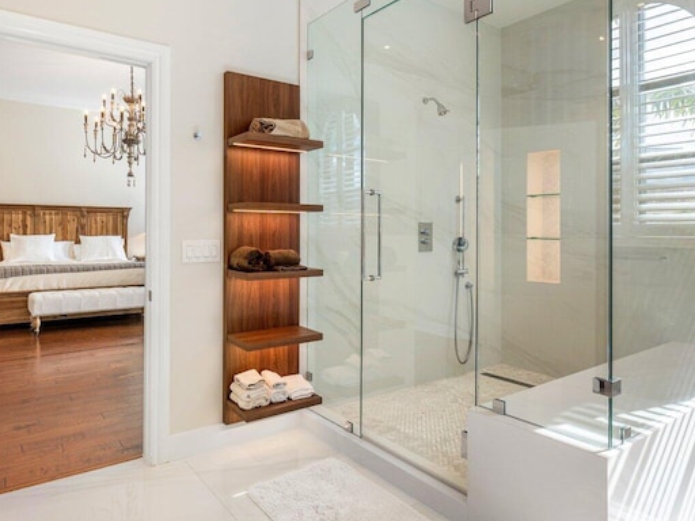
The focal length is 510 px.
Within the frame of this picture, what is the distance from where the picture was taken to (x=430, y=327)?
3.00 m

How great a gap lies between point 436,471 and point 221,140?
2065 mm

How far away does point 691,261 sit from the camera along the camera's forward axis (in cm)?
241

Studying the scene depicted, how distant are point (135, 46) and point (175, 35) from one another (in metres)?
0.24

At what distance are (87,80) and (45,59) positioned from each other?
34.8 inches

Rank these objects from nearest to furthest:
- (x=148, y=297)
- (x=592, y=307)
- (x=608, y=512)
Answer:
1. (x=608, y=512)
2. (x=592, y=307)
3. (x=148, y=297)

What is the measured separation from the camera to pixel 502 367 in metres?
2.40

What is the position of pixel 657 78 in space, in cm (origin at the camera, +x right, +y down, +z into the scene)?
(138, -82, 224)

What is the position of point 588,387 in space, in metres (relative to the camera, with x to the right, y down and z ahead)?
(0.91, 0.48, 1.92)

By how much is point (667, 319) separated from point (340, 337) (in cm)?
172

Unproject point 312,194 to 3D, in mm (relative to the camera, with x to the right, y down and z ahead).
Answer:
(-220, -420, 3217)

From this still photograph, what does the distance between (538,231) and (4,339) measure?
5834 millimetres

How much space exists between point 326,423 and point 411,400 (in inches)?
21.0

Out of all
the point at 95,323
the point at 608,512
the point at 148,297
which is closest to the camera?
the point at 608,512

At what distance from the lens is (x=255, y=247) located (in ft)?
9.86

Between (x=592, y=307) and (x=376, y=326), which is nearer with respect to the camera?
(x=592, y=307)

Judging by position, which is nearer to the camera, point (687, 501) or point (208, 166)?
point (687, 501)

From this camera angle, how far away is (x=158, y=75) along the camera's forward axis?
264 cm

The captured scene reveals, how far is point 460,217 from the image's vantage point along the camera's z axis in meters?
2.76

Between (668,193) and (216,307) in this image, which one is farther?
(216,307)

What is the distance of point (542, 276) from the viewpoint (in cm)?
237

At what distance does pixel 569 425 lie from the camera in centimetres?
187

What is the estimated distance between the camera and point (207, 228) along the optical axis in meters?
2.85
